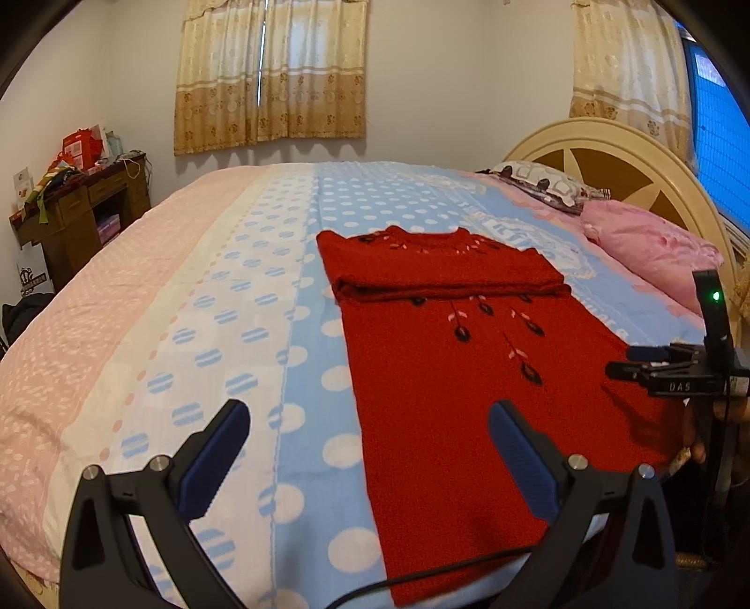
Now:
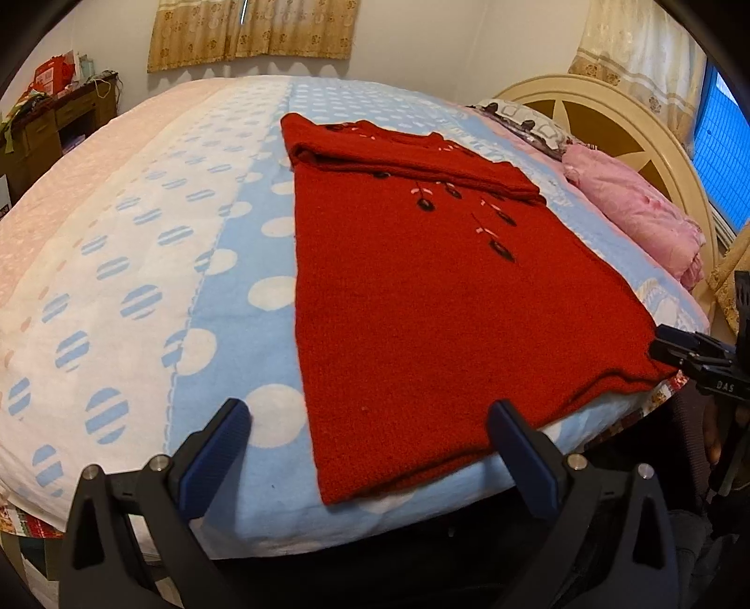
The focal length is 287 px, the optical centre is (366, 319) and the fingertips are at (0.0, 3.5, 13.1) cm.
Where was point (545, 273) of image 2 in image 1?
[571, 390]
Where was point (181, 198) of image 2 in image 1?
[236, 337]
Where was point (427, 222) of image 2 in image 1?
[465, 356]
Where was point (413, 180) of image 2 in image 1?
[448, 301]
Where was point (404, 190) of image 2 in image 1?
[441, 318]
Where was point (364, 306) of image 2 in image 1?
[418, 463]
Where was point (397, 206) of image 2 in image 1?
[437, 341]
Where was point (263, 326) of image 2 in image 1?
[340, 481]
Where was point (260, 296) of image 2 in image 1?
[333, 455]
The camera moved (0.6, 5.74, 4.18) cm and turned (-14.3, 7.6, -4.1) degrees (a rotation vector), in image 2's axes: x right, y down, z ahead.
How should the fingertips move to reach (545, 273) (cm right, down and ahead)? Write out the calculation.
Same point in image 1: (571, 390)
Lens distortion: too large to triangulate
Depth by eye: about 21.1 cm
Right of the camera: about 15.5 cm
Down from the camera: about -4.0 cm
From the fingertips = (right, down, depth) - fingertips = (15.5, -4.0, 21.1) - (0.0, 3.5, 13.1) = (15.5, -7.5, 8.0) cm
Is that point where the fingertips would close? no
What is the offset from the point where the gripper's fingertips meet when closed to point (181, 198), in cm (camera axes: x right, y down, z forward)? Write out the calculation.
Same point in image 1: (236, 337)
Lens distortion: too large to triangulate
Depth by eye: about 21.9 cm
Right of the camera: about -18.1 cm
Down from the camera: about -11.9 cm
From the fingertips = (right, down, depth) - fingertips = (-18.1, -11.9, 21.9) - (0.0, 3.5, 13.1) = (-18.1, -15.4, 8.8) cm
Is that point where the fingertips would close? no
